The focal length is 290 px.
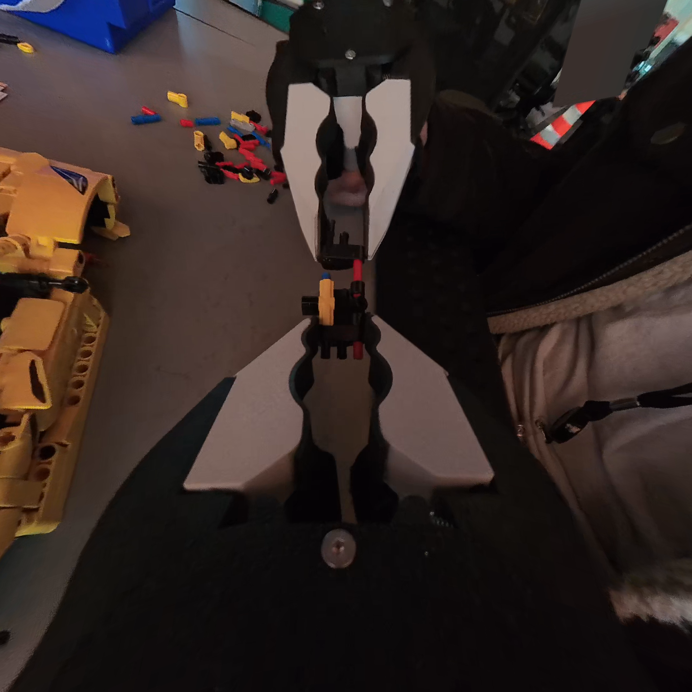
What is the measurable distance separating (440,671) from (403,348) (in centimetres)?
8.2

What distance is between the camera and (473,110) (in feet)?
0.878

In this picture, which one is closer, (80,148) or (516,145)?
(80,148)

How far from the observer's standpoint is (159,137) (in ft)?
0.813

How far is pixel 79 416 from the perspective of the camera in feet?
0.428

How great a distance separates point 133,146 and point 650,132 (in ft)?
1.237

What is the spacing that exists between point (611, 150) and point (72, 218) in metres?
0.348

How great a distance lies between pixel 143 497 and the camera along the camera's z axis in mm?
61

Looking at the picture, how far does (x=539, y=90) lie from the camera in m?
2.436

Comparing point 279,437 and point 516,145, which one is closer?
point 279,437

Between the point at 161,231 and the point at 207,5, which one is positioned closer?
the point at 161,231

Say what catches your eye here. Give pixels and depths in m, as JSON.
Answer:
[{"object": "large yellow lego car", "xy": [45, 337], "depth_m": 0.113}, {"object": "grey table", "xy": [194, 262], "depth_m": 0.199}, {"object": "red axle", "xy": [358, 348], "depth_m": 0.143}, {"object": "small black sub-assembly", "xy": [342, 305], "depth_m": 0.149}, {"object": "blue box", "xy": [101, 22], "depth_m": 0.259}]

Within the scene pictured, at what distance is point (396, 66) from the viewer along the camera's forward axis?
0.161 m

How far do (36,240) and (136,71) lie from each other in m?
0.278

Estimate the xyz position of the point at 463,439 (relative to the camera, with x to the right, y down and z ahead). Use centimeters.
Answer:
(3.0, 2.4, 7.4)

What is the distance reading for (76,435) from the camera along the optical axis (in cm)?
12.9

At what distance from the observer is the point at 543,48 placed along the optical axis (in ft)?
7.204

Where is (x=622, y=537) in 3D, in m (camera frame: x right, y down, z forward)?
(0.177, 0.123, 0.186)
